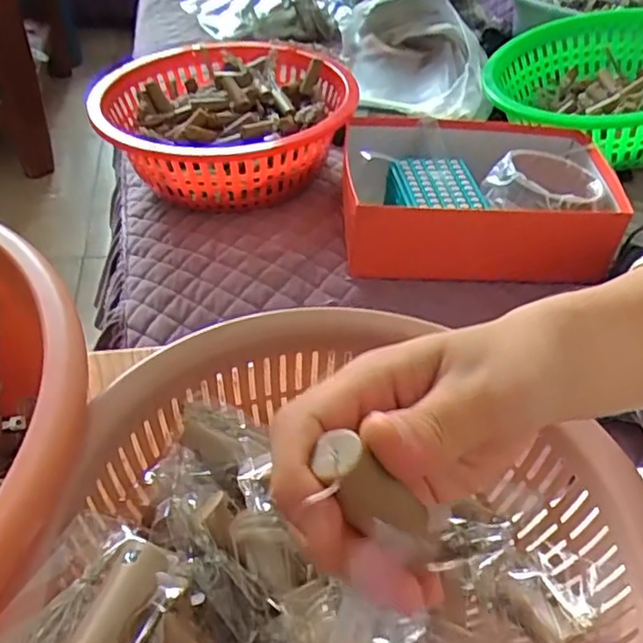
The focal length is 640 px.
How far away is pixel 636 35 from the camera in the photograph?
40.45 inches

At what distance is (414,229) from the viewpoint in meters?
0.66

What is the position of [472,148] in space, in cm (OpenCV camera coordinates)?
(18.8, -21.6, 79.4)

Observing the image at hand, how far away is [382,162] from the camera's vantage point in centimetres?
75.3

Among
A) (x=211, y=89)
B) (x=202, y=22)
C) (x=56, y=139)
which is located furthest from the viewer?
(x=56, y=139)

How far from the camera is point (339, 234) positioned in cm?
77.8

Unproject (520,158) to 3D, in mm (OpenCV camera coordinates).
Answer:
(242, -197, 772)

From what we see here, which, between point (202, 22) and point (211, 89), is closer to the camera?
point (211, 89)

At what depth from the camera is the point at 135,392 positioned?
0.33 metres

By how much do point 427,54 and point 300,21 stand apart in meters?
0.28

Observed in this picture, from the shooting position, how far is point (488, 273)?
71.6cm

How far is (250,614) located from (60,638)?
8.4cm

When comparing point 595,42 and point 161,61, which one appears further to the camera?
point 595,42

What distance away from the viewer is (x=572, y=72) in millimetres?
1062

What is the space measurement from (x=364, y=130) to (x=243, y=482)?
57.3 centimetres

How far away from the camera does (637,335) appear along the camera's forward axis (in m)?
0.28

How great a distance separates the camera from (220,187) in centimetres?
74.6

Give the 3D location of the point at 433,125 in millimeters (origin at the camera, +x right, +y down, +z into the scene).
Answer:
(140, -245, 796)

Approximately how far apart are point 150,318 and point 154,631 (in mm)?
462

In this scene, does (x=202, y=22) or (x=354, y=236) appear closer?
(x=354, y=236)

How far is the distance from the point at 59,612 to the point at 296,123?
69.7cm

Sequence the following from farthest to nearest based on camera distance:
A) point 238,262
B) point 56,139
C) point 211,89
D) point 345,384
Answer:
point 56,139 → point 211,89 → point 238,262 → point 345,384

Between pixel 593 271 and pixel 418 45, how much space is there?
0.65 m
